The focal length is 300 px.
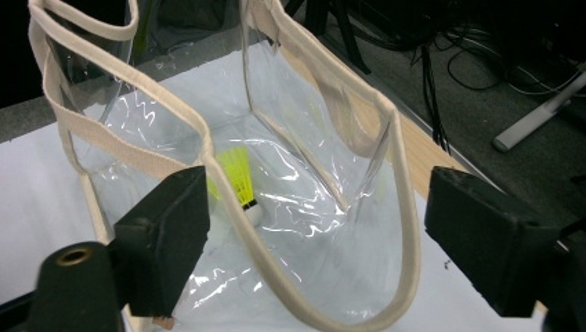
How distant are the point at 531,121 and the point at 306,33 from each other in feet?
4.836

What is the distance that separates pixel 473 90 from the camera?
1.379 meters

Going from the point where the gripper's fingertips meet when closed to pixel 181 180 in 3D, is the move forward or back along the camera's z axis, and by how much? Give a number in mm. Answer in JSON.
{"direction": "back", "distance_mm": 29}

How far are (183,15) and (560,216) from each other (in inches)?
53.66

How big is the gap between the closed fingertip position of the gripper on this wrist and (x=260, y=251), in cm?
3.6

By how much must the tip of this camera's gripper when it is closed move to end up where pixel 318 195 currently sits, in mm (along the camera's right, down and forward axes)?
(22, 29, 242)

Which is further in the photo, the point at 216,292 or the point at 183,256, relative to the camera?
the point at 216,292

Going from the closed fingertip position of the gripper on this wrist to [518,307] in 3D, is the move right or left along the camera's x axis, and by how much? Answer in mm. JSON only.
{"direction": "right", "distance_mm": 43}

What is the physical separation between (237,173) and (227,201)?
8.70 inches

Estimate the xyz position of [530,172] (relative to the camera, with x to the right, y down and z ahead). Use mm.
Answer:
(927, 26, 1163)

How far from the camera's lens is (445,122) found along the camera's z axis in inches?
50.28

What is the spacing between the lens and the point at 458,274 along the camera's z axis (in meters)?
0.314

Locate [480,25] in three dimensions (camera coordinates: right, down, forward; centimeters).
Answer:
(100.4, -74.9, 159.4)

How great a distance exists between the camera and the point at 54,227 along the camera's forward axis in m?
0.315

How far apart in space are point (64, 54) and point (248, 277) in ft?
0.790

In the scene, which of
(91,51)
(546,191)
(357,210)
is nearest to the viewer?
(91,51)

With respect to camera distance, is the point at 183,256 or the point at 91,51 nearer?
the point at 183,256

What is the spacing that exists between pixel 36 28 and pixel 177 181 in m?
0.211

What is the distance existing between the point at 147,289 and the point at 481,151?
4.571 ft

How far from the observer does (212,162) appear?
0.149 metres

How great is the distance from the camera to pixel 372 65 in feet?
4.742

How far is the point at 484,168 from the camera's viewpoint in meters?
1.165

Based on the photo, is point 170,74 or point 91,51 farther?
point 170,74

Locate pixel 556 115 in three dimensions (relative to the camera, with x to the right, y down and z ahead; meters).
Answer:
(1.167, -0.221, 1.320)

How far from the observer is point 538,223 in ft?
0.207

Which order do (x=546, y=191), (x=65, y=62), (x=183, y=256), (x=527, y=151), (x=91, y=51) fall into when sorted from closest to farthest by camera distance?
1. (x=183, y=256)
2. (x=91, y=51)
3. (x=65, y=62)
4. (x=546, y=191)
5. (x=527, y=151)

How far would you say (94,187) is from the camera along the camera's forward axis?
339 millimetres
